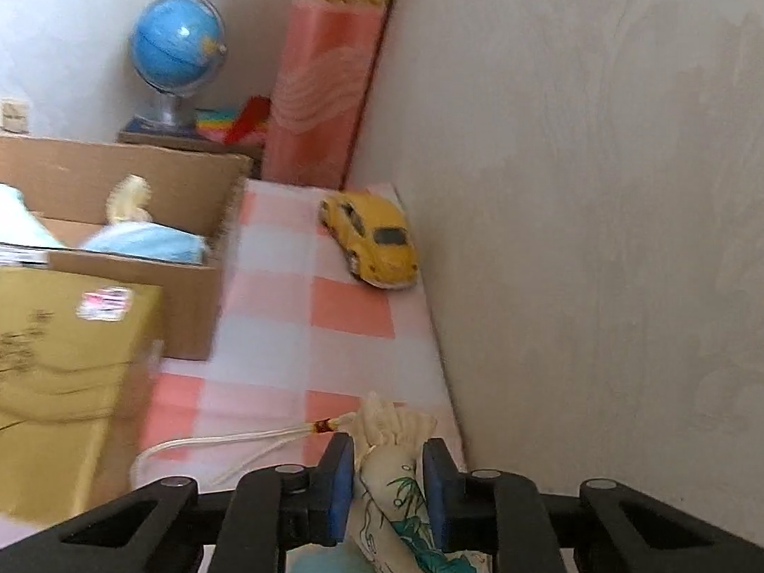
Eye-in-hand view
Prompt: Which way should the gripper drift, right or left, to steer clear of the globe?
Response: right

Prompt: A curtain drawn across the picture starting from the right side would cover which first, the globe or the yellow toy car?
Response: the yellow toy car

